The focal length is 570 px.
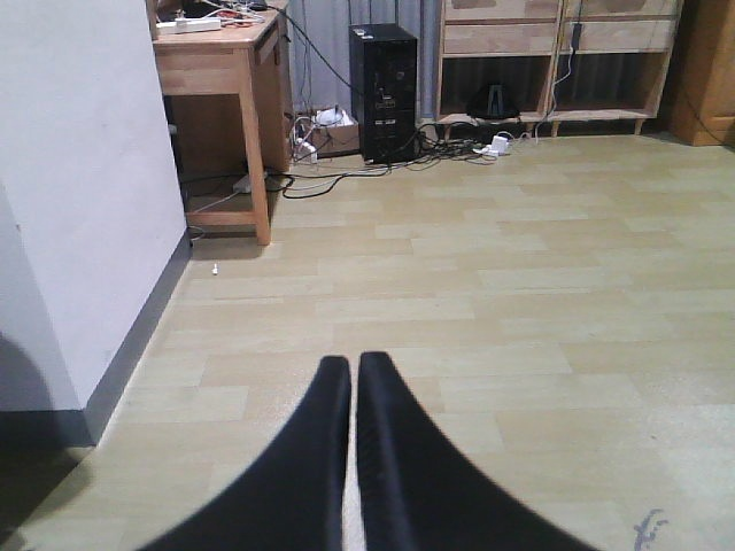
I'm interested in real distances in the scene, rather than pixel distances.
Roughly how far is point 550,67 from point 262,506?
300.9 cm

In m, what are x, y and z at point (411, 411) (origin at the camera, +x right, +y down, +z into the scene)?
(0.009, 0.026, 0.092)

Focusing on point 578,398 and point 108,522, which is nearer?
point 108,522

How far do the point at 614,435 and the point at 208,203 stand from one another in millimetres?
1861

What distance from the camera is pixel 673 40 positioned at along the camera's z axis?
2.653 m

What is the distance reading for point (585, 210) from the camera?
2293 millimetres

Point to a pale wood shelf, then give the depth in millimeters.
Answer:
(505,37), 2637 millimeters

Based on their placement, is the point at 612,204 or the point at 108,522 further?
the point at 612,204

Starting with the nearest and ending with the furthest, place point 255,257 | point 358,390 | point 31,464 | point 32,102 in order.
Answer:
1. point 358,390
2. point 32,102
3. point 31,464
4. point 255,257

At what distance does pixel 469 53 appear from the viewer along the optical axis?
2.676m

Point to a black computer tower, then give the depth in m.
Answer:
[381,92], 2.572 m

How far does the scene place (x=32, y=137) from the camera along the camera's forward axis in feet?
3.548

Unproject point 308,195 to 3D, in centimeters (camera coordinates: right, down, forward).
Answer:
(-21.3, -25.6, 252.0)

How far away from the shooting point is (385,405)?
92mm

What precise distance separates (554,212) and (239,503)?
2.366 meters

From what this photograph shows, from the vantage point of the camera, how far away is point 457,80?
3022mm

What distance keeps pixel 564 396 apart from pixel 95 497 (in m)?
1.073

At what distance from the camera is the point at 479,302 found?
68.76 inches

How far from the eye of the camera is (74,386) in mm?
1208
